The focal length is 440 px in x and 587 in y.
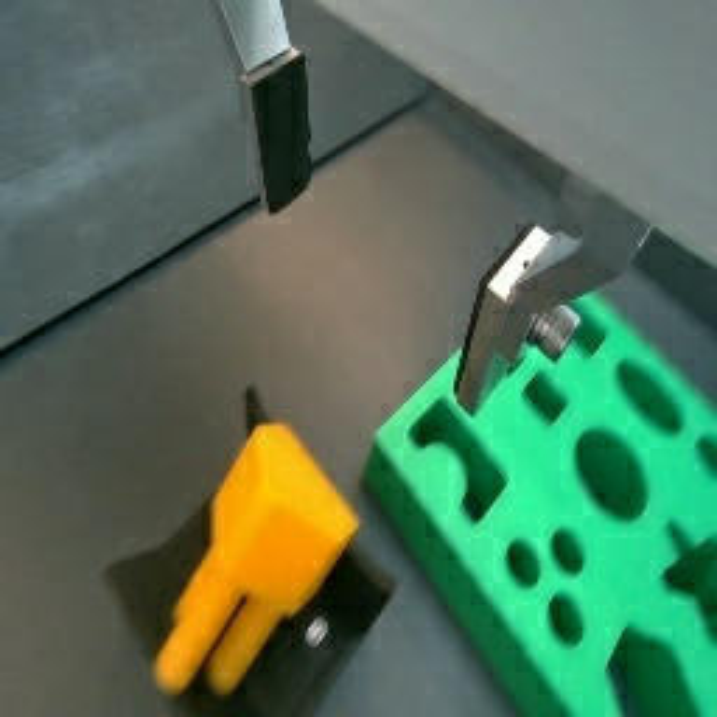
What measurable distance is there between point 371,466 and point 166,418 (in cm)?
15.3

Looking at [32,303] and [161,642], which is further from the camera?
[32,303]

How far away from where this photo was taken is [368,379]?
14.41 inches

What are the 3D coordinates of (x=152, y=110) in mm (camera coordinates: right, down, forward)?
(-171, -161, 375)

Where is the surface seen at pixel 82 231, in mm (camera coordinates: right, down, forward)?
(-214, -77, 347)

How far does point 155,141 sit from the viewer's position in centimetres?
37.6

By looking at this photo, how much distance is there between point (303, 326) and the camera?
14.96 inches

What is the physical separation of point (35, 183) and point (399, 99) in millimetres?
394

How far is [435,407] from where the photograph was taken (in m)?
0.312

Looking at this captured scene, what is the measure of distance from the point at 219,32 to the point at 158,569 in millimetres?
357

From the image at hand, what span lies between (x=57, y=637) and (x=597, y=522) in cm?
33.7

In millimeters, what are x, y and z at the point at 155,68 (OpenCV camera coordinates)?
(-169, -189, 375)

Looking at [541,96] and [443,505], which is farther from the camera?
[443,505]

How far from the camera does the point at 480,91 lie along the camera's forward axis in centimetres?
7.3

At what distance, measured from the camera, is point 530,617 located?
24.9cm

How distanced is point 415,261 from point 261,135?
0.307m

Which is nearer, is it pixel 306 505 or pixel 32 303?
pixel 306 505

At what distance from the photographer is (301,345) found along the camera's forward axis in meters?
0.371

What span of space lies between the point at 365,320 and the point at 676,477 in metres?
0.251

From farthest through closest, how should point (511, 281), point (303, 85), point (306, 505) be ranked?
point (306, 505) > point (303, 85) > point (511, 281)

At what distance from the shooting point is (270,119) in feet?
0.471

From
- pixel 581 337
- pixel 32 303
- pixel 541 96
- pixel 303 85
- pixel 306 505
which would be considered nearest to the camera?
pixel 541 96

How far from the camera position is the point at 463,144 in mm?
539
